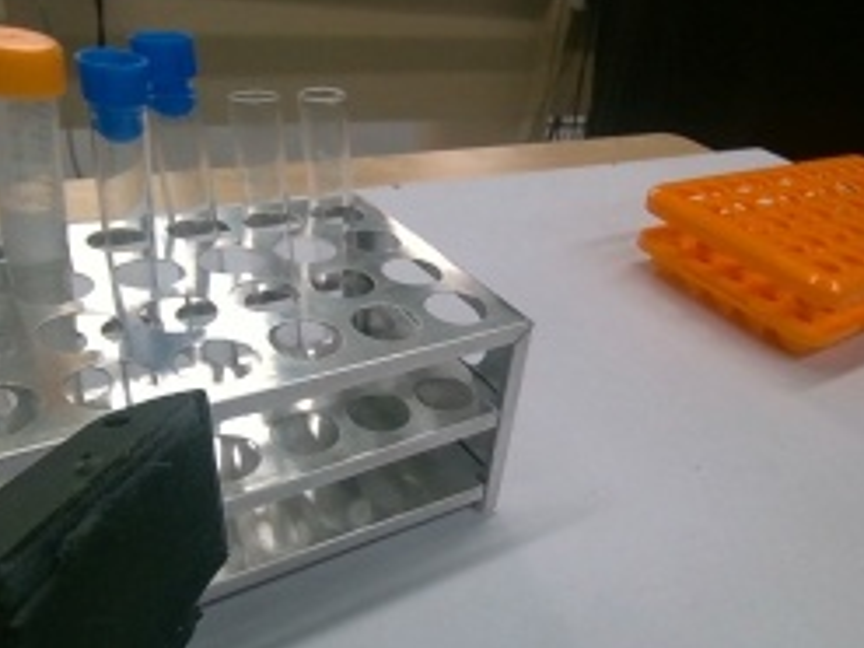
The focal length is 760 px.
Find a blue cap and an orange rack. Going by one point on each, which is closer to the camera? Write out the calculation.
Blue cap: at (113, 71), depth ≈ 18.6 cm
Orange rack: at (816, 246), depth ≈ 39.3 cm
Depths: 18.6 < 39.3
Answer: blue cap
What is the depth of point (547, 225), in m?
0.48
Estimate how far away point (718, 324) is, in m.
0.41
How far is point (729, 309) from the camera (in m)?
0.41
